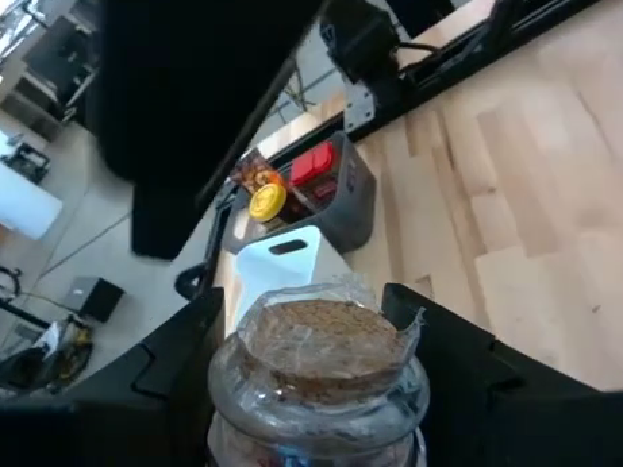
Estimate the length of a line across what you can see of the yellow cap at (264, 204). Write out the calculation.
True size ≈ 4.8 cm
Edges: (255, 217), (279, 185)
Size in pixels = √((279 − 255)² + (217 − 185)²) = 40 px
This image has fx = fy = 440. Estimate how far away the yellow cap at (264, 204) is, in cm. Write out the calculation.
Depth = focal length × true size ÷ size in pixels = 440 × 4.8 ÷ 40 = 52.8 cm
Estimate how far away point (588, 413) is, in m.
0.045
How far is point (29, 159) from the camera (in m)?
5.108
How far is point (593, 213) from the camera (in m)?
0.359
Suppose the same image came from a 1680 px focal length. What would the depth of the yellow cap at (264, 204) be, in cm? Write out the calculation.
Depth = focal length × true size ÷ size in pixels = 1680 × 4.8 ÷ 40 = 201.6 cm
